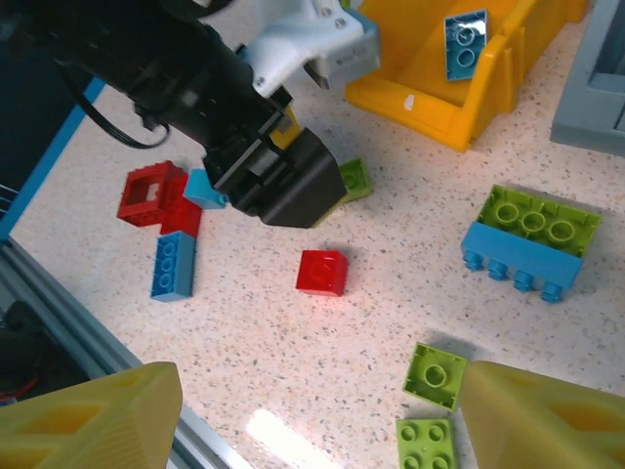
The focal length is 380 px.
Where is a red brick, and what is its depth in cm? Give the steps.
Pixel: (322, 272)
Edges: (298, 268), (347, 275)
Span in pixels = sqrt((347 - 298)^2 + (275 - 268)^2) = 49 px
Real span ≈ 3.7 cm
Depth = focal length * real span / span in pixels = 380 * 3.7 / 49 = 28.7 cm
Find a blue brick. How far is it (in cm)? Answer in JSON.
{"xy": [174, 264], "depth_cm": 36.4}
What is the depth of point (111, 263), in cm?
43.9
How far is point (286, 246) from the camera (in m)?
0.339
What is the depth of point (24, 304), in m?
0.477
